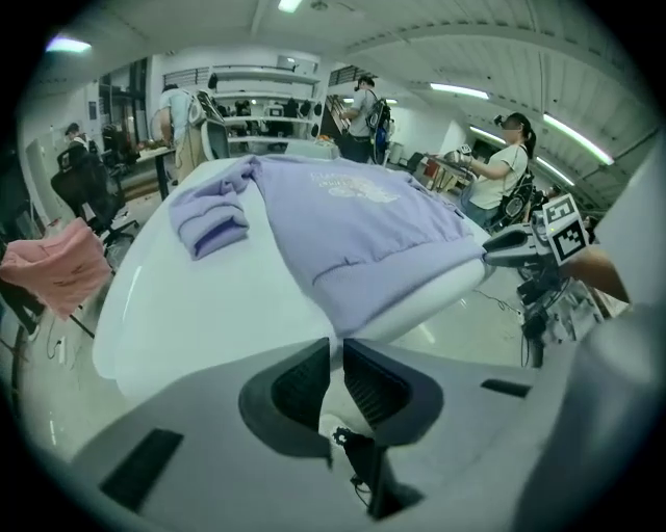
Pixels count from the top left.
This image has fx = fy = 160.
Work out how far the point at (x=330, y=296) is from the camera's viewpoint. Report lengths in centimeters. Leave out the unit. 13.5
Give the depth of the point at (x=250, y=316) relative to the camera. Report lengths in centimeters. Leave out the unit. 10.6
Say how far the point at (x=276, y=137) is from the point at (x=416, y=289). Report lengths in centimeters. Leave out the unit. 352.1
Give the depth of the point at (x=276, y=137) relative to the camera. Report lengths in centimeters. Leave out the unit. 241.6
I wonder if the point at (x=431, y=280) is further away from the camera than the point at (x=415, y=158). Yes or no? no
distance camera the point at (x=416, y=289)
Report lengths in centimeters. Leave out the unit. 16.6
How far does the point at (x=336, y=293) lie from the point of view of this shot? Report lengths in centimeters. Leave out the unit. 13.8
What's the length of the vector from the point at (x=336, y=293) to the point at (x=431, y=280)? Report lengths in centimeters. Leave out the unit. 12.7
